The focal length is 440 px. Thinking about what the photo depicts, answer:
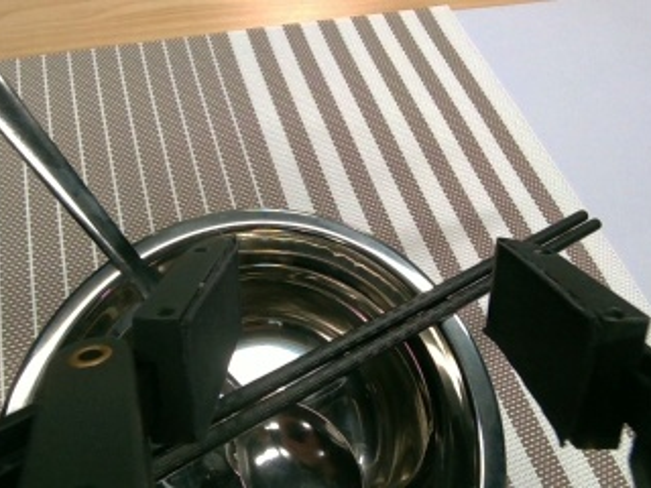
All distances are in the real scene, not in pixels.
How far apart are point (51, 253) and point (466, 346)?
0.175 meters

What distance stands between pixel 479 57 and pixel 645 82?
0.369 ft

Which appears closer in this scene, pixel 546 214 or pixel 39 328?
pixel 39 328

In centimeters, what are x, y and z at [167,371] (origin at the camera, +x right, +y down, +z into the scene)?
(-2.5, 2.0, 7.0)

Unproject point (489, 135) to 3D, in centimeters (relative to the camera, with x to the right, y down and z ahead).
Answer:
(9.3, -6.2, 24.9)

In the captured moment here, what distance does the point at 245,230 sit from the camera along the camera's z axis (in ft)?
0.493

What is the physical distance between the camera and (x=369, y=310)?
6.31 inches

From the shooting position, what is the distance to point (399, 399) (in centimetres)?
15.5

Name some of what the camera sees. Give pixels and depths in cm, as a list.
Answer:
- metal spoon [39,153]: 12.4 cm
- steel bowl [304,216]: 15.2 cm

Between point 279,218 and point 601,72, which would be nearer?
point 279,218

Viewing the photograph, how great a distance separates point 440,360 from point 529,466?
7.4 centimetres

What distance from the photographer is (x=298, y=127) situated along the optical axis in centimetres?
23.8

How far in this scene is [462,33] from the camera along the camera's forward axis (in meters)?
0.288

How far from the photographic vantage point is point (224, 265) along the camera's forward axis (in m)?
0.089

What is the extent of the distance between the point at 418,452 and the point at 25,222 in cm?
19.0

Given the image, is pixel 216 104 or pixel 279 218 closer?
pixel 279 218

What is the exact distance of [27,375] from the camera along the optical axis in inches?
4.64

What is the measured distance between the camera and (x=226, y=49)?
0.260 metres
